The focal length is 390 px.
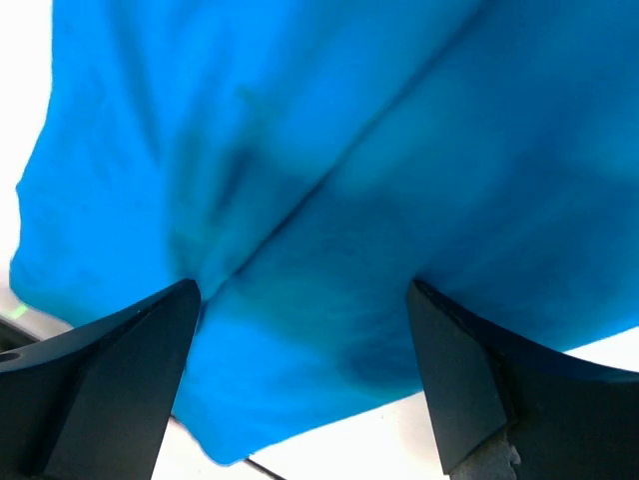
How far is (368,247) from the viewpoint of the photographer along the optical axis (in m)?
0.142

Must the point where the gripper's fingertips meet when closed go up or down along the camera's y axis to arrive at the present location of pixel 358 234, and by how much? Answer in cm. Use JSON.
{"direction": "up", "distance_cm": 2.1}

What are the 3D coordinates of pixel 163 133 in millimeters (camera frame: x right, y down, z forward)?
(-59, -42, 146)

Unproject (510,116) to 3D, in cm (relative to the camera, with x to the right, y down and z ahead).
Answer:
(4.9, -3.3, 9.9)

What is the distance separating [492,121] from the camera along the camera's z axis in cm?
10.1

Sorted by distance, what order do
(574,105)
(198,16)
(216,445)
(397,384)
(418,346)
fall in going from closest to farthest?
(574,105), (198,16), (418,346), (397,384), (216,445)

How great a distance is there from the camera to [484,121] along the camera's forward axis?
10.2 centimetres

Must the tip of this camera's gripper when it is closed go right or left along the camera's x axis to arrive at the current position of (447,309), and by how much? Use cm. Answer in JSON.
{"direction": "right", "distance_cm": 4.3}

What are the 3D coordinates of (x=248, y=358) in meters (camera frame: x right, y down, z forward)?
(-0.039, 0.061, 0.213)

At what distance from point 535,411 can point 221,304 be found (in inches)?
6.03

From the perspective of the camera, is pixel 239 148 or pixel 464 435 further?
pixel 239 148

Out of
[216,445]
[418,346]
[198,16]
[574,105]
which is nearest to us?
[574,105]

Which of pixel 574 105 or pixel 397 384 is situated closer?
pixel 574 105

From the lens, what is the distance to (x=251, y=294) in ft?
0.584

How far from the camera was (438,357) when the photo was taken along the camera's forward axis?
0.114m

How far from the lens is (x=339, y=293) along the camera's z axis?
160 millimetres

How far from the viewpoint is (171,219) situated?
168mm

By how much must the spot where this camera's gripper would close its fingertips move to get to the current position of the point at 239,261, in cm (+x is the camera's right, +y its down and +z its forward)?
(-2.8, -1.0, 1.6)

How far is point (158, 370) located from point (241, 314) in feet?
0.256

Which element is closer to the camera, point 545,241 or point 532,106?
point 532,106

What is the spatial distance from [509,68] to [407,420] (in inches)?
6.58

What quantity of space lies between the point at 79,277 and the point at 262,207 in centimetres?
15.7

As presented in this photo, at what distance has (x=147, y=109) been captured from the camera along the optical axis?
0.143 m

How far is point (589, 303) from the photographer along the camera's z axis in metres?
0.120

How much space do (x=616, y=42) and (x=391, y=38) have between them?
0.049m

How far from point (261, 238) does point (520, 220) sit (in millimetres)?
91

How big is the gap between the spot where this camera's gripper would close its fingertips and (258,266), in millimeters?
28
